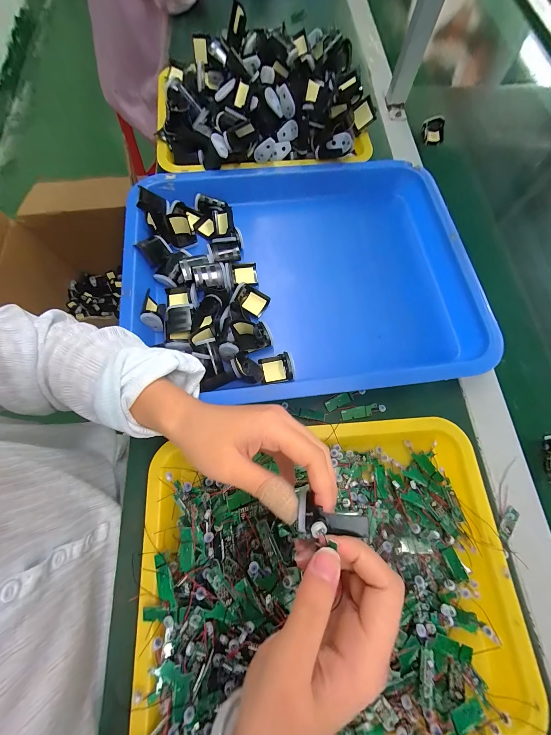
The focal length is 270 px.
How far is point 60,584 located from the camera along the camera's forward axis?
0.211m

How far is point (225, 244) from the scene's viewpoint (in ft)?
1.202

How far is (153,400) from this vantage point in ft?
0.691

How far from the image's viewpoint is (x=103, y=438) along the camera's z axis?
0.357m

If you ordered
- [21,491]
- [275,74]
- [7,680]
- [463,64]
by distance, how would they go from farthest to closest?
[463,64], [275,74], [21,491], [7,680]

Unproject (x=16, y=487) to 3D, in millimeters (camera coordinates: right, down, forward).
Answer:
(-195, 91, 204)

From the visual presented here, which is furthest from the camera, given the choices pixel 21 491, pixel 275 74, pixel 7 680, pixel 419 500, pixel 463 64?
pixel 463 64

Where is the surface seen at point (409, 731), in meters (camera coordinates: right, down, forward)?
(0.105, 0.286, 0.210)

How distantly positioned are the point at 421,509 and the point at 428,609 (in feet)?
0.274

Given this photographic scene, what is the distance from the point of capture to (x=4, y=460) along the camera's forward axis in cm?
19.8

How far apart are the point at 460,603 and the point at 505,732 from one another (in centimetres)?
7.8

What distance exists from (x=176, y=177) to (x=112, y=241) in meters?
0.752

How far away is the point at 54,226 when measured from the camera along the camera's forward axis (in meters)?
0.880

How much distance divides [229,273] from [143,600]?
0.356 metres

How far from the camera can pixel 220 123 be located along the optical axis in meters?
0.377

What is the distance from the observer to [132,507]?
0.278 metres

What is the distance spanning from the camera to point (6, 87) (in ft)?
5.242

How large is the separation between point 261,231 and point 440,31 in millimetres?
2141

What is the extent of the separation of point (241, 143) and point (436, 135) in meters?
0.379

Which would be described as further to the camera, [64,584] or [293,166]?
[293,166]

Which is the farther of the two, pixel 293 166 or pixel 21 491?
pixel 293 166

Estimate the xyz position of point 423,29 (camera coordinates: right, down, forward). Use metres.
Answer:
(0.228, -0.521, 0.420)

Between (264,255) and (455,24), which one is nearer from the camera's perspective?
(264,255)
